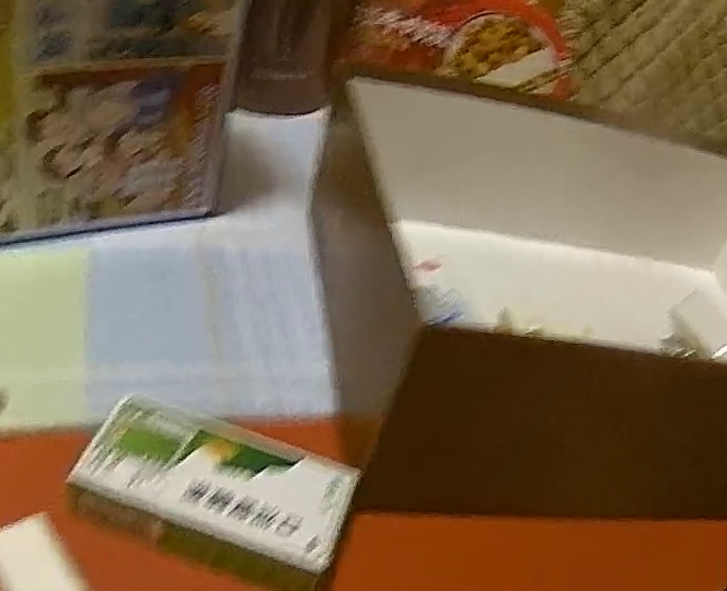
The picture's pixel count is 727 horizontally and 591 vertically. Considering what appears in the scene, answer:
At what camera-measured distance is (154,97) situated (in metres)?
0.443

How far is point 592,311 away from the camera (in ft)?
1.803

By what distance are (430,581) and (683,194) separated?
372mm

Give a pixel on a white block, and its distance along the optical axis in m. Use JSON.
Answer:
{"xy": [41, 575], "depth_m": 0.268}

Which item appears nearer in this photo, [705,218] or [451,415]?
[451,415]

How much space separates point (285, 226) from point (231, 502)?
0.815ft

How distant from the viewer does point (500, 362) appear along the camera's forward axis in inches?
12.64

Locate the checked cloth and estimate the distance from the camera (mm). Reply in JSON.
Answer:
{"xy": [159, 314], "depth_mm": 446}

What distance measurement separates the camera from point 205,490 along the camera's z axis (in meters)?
0.330

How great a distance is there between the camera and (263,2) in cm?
60.3

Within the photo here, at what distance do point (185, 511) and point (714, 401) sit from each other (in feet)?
0.798

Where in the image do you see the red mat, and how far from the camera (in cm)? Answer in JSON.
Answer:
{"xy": [597, 575], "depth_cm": 38.3}

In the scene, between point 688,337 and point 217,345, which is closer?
point 217,345

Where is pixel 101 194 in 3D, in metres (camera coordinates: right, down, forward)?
(-0.154, -0.064, 0.469)

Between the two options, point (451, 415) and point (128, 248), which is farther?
point (128, 248)

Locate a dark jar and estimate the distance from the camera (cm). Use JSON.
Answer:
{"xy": [306, 0], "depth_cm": 60.8}

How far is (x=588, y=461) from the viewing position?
37.4 cm

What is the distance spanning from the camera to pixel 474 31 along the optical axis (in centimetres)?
67.5

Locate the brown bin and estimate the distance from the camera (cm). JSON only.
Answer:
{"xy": [627, 444], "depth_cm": 36.9}

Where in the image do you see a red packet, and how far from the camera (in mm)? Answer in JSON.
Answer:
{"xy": [459, 23], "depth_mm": 674}

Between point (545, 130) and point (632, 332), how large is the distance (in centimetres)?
14.8

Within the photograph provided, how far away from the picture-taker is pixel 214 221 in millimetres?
523

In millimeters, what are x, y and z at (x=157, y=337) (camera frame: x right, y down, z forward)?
(-111, 22, 431)
